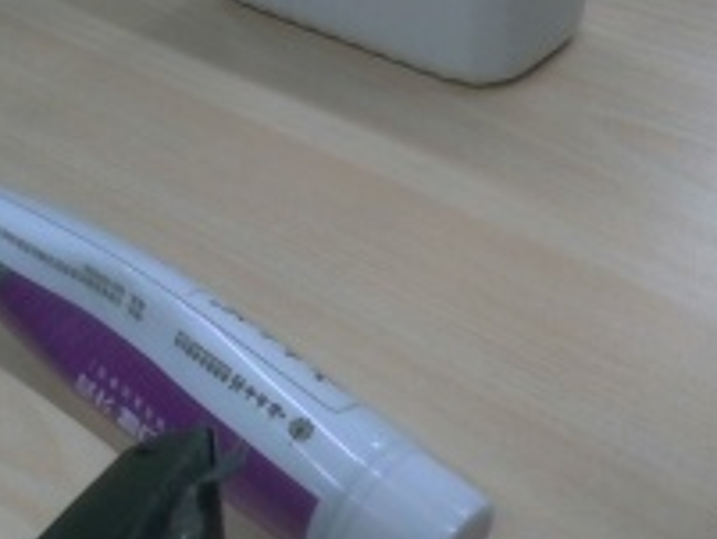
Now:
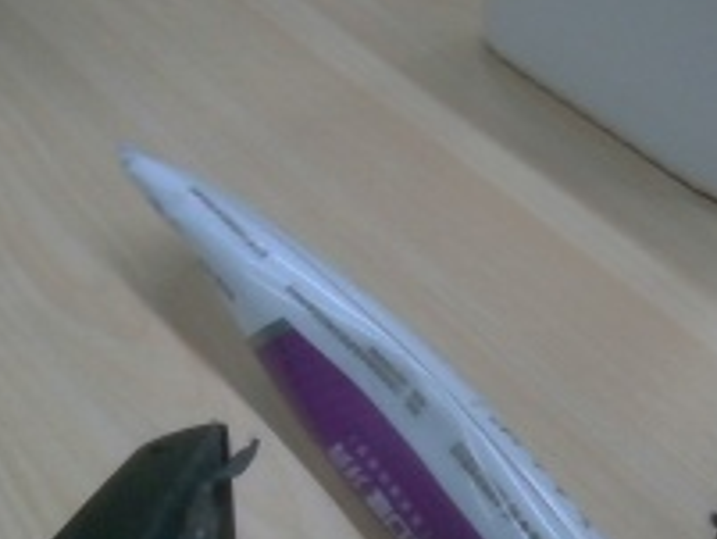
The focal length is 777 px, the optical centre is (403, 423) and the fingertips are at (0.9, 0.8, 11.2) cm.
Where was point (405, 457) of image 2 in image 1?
[140, 365]
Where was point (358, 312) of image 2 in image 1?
[66, 235]
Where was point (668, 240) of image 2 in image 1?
[423, 130]
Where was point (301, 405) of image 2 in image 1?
[39, 347]
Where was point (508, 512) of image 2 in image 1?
[234, 383]
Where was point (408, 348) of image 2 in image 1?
[121, 257]
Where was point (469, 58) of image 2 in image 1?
[213, 10]
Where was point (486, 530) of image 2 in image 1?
[220, 409]
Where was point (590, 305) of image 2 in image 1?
[349, 202]
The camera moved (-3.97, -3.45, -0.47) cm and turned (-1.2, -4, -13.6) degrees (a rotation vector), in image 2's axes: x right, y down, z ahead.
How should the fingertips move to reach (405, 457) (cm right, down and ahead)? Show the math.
Match in image 1: (140, 365)
Lens distortion: small
With the camera's turn undone = (140, 365) rotated by (1.2, 4, 13.6) degrees = (220, 297)
Disparity in x = 220 - 405 = -185 px
Pixels from centre = 220 - 403 = -183 px
Depth = (focal length × move right - pixels from centre × move ahead) / disparity = (777 × (-3.97) - (-183) × (-0.47)) / (-185) = (-3084.69 - 86.01) / (-185) = -3170.7 / (-185) = 17.1 cm
Right of the camera = (x - centre x) × depth / focal length = (405 - 403) × 17.1 / 777 = 0.0 cm
Down from the camera = (y - centre y) × depth / focal length = (457 - 423) × 17.1 / 777 = 0.7 cm
From the fingertips = (right, down, depth) - fingertips = (0.0, 0.7, 17.1) - (0.9, 0.8, 11.2) = (-0.9, -0.1, 5.9) cm
Between the fingers? no
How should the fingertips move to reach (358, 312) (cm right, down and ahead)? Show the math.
Match in image 1: (66, 235)
Lens distortion: small
With the camera's turn undone = (66, 235) rotated by (1.2, 4, 13.6) degrees = (180, 156)
Disparity in x = 180 - 358 = -178 px
Pixels from centre = 180 - 403 = -223 px
Depth = (focal length × move right - pixels from centre × move ahead) / disparity = (777 × (-3.97) - (-223) × (-0.47)) / (-178) = (-3084.69 - 104.81) / (-178) = -3189.5 / (-178) = 17.9 cm
Right of the camera = (x - centre x) × depth / focal length = (358 - 403) × 17.9 / 777 = -1.0 cm
Down from the camera = (y - centre y) × depth / focal length = (312 - 423) × 17.9 / 777 = -2.6 cm
From the fingertips = (right, down, depth) - fingertips = (-1.0, -2.6, 17.9) - (0.9, 0.8, 11.2) = (-1.9, -3.4, 6.7) cm
Between the fingers? no
